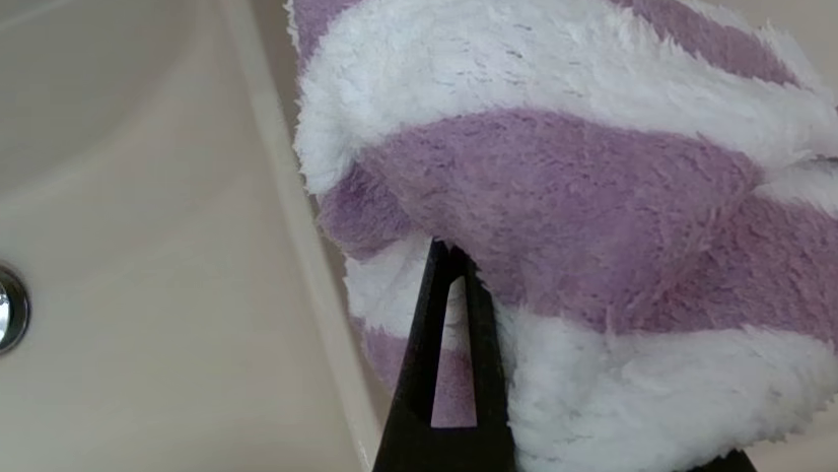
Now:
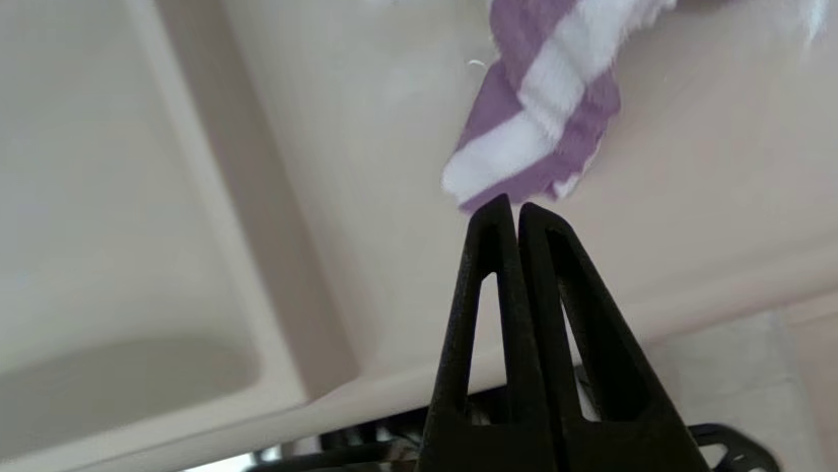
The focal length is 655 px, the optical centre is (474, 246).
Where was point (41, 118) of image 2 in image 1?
[132, 260]
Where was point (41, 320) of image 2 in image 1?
[99, 461]
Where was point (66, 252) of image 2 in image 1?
[137, 391]
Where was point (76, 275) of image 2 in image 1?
[145, 415]
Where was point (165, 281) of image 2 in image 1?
[244, 422]
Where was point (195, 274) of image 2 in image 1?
[278, 416]
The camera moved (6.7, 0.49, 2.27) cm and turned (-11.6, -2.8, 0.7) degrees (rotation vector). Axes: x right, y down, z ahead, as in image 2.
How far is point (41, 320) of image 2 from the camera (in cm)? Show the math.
In image 1: (99, 461)
Lens distortion: small
Corrected for the turn = (99, 461) rotated by (11.6, 2.8, -0.7) degrees = (157, 322)
Shift in x = 157 − 41 = 116 px
Pixels from centre = 157 − 474 = -317 px
Depth = (focal length × move right − pixels from centre × move ahead) / shift = (655 × 6.7 − (-317) × 2.27) / 116 = (4388.5 − (-719.59)) / 116 = 5108.09 / 116 = 44.0 cm
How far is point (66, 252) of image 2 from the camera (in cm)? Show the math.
In image 1: (137, 391)
Lens distortion: small
Corrected for the turn = (137, 391) rotated by (11.6, 2.8, -0.7) degrees = (185, 258)
Shift in x = 185 − 66 = 119 px
Pixels from centre = 185 − 474 = -289 px
Depth = (focal length × move right − pixels from centre × move ahead) / shift = (655 × 6.7 − (-289) × 2.27) / 119 = (4388.5 − (-656.03)) / 119 = 5044.53 / 119 = 42.4 cm
